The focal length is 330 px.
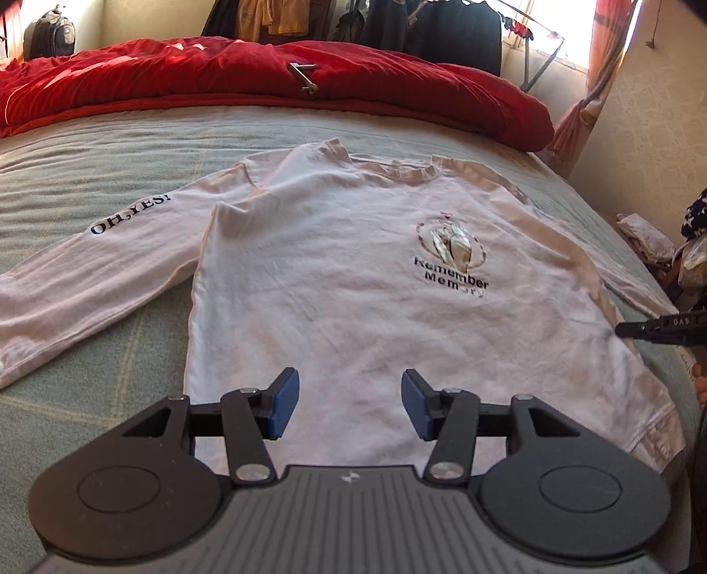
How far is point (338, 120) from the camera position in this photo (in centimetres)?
57.9

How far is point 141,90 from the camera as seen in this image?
1.651 feet

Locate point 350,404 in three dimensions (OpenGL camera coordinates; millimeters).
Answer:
(0, -62, -186)

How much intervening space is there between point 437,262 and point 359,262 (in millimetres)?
77

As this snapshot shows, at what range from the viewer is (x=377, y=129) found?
22.94 inches

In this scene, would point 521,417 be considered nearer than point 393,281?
Yes

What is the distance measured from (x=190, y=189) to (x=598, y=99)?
7.218ft

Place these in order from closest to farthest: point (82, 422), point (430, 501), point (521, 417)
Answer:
1. point (430, 501)
2. point (521, 417)
3. point (82, 422)

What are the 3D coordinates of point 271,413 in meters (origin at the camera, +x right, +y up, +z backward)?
(-0.024, -0.036, -0.097)

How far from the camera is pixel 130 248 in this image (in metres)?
0.229

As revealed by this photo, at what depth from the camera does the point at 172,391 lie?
16.5cm

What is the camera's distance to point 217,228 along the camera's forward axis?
23.7cm

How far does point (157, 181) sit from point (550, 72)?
2.584 metres

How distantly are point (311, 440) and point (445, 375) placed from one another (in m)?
0.102

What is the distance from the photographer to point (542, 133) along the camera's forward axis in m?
0.780

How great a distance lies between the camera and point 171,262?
0.747 ft

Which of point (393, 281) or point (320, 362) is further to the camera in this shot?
point (393, 281)

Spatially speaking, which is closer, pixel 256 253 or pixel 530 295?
pixel 256 253

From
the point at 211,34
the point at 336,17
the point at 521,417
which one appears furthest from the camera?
the point at 336,17

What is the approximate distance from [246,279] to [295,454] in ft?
0.428

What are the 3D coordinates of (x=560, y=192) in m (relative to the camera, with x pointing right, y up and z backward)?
(0.505, 0.254, -0.646)

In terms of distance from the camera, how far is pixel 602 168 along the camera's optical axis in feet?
4.480

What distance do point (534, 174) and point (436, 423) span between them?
79.8cm
